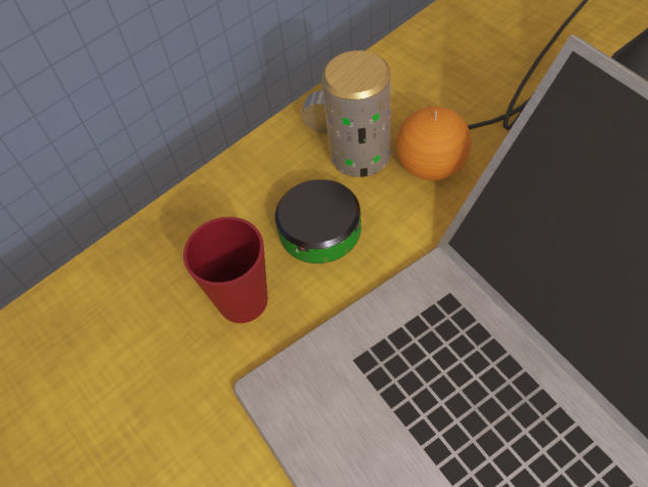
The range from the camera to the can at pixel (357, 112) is 61.1cm.
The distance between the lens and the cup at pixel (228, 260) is 60.9cm.
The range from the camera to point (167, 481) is 53.5cm.
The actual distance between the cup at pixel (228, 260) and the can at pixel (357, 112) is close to 18.6cm.
